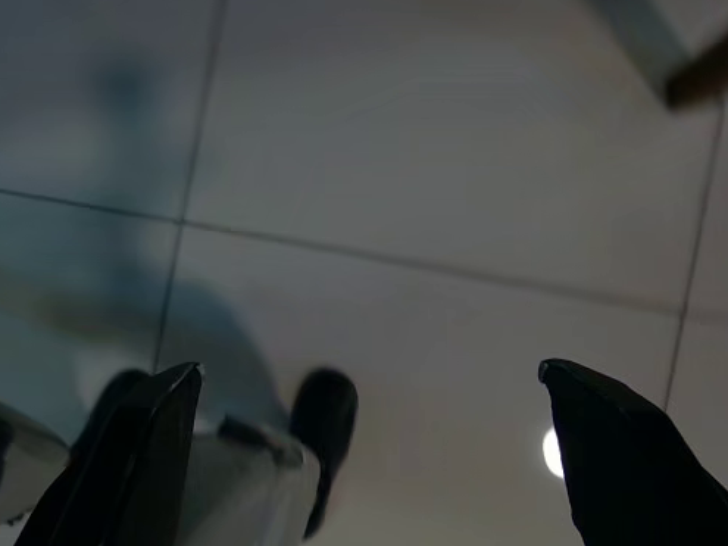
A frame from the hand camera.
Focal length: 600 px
**Is the point at (299, 222) farther from the camera than the point at (161, 536)? (yes/no)**
Yes

**What's the z-distance of the point at (124, 477) from the camera?**
~7.3 centimetres

**What's the camera's distance to the point at (369, 237)?**
~67.2 centimetres

**The point at (543, 311) and the point at (369, 237): distance?**
~20.6 centimetres

**Guess how far the point at (247, 342) is from the lens.**
~65.6 centimetres

